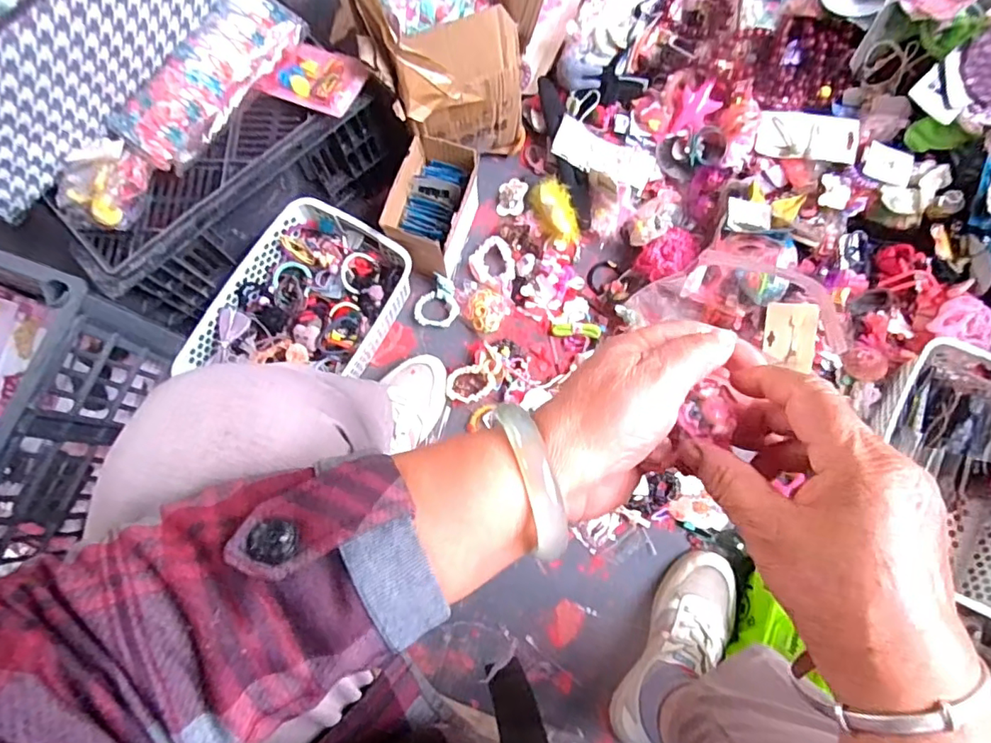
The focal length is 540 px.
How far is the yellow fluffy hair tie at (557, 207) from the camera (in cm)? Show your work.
Edge pixels: (546, 177), (573, 245)
Physical span ~ 10.6 cm
Span in pixels = sqrt((573 - 546)**2 + (245 - 177)**2) = 73 px
Distance = focal length * physical span / span in pixels = 540 * 10.6 / 73 = 78.4 cm
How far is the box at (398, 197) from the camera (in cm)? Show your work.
Edge pixels: (463, 146), (419, 273)
Physical span ~ 18.8 cm
Span in pixels = sqrt((463 - 419)**2 + (273 - 146)**2) = 134 px
Distance = focal length * physical span / span in pixels = 540 * 18.8 / 134 = 75.8 cm
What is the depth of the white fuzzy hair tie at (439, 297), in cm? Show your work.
Edge pixels: (452, 282), (419, 324)
Physical span ~ 7.7 cm
Span in pixels = sqrt((452 - 419)**2 + (324 - 282)**2) = 53 px
Distance = focal length * physical span / span in pixels = 540 * 7.7 / 53 = 78.5 cm
